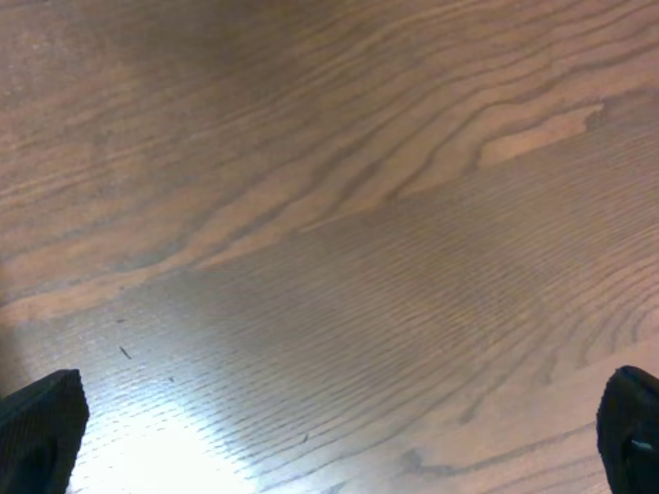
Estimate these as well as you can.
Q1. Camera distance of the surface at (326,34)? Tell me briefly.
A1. Estimated at 31.3 cm.

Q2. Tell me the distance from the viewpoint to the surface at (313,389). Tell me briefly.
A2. Approximately 31.7 cm.

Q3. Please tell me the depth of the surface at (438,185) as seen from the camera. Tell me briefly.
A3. Around 33.9 cm.

